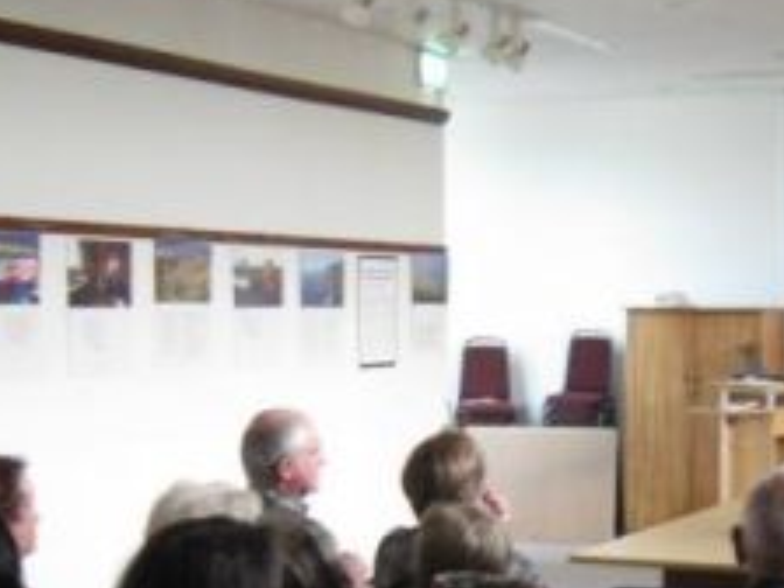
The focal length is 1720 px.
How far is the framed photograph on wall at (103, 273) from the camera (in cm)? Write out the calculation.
Edges: (99, 238), (99, 308)
Actual span ≈ 26.4 cm
Span in pixels = 308 - 238 = 70 px
Distance from the camera = focal length · actual span / span in pixels = 1720 · 26.4 / 70 = 648.7 cm
